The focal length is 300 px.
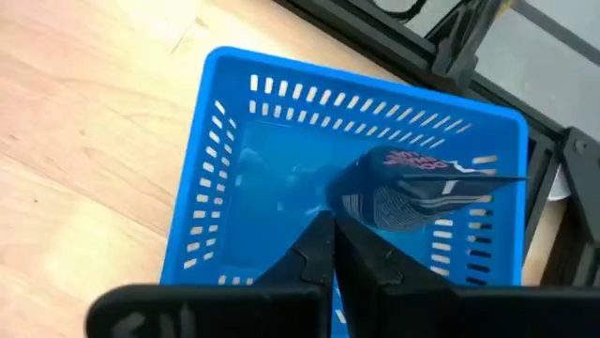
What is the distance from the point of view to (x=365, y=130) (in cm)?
17.9

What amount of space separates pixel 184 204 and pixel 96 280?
9.1 centimetres

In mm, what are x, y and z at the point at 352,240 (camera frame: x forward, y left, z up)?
(78, -13, -18)

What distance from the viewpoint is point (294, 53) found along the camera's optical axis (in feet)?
0.640

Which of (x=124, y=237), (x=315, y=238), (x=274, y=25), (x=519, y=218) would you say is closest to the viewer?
(x=315, y=238)

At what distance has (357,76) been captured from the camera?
133 millimetres

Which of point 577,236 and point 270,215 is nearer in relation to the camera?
point 270,215

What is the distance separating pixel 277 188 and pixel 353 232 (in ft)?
0.328

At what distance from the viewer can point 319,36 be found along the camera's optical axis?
19.9cm

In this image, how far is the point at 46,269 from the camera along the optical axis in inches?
6.21

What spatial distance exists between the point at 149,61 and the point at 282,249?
0.137 metres

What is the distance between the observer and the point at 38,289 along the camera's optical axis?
0.512ft

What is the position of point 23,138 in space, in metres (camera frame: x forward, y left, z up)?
(0.164, 0.152, 0.018)

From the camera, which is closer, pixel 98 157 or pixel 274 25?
pixel 98 157

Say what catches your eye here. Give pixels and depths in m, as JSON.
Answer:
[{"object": "blue bin", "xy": [225, 203], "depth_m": 0.171}]

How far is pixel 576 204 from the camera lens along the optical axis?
21.2 cm

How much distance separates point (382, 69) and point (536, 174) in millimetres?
130

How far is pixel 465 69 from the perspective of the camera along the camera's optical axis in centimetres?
18.5
